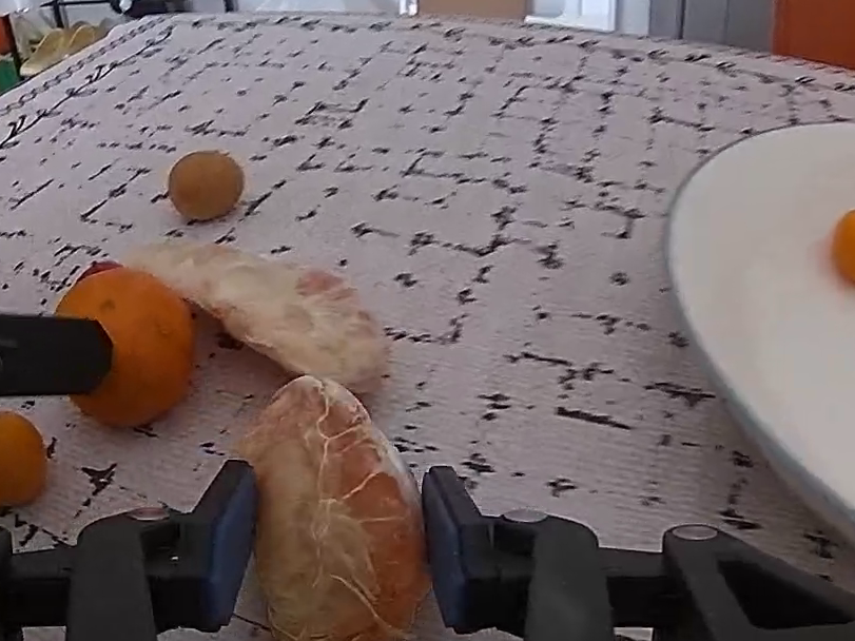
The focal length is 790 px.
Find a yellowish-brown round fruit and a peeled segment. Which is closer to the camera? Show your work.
Yellowish-brown round fruit: at (207, 182), depth ≈ 27.7 cm
Peeled segment: at (342, 549), depth ≈ 11.8 cm
Comparison: 11.8 < 27.7
Answer: peeled segment
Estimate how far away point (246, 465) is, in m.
0.130
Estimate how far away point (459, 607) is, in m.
0.095
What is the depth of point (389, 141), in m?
0.325
